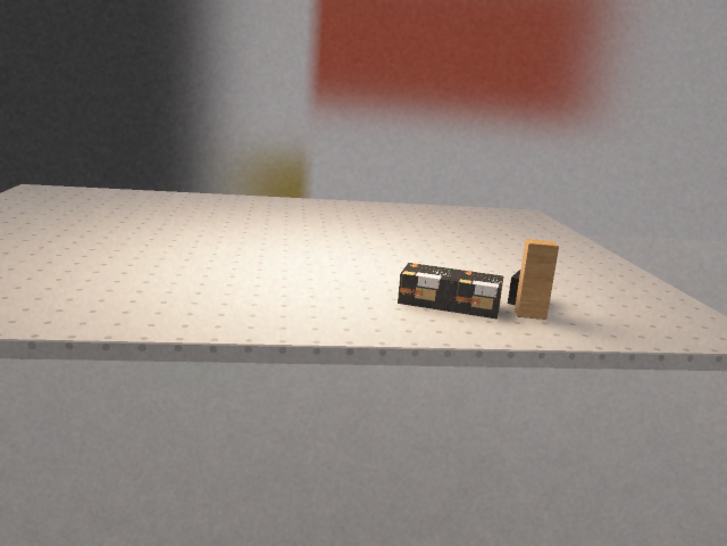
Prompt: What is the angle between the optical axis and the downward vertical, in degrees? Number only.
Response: 73

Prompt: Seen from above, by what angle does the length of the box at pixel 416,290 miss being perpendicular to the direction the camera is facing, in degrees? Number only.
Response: 15

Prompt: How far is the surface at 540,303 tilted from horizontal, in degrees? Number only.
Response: 90

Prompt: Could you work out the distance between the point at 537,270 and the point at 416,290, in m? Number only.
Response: 0.209

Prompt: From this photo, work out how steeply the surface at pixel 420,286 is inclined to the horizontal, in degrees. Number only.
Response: 90

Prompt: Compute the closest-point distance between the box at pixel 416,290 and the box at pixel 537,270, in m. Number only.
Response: 0.027

